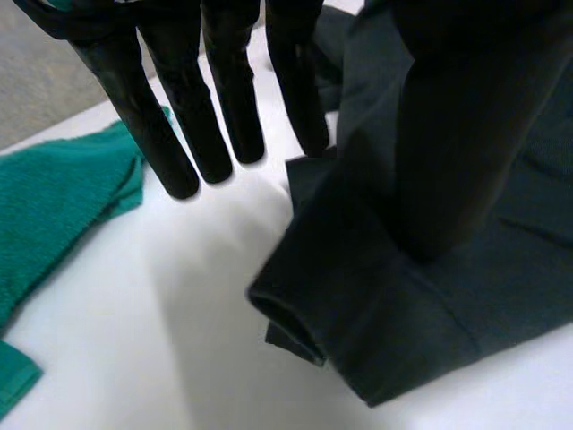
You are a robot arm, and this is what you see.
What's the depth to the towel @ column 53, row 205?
23.9 centimeters
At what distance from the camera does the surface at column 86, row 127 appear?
50.4 centimeters
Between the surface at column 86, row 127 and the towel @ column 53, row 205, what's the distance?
31.9 centimeters
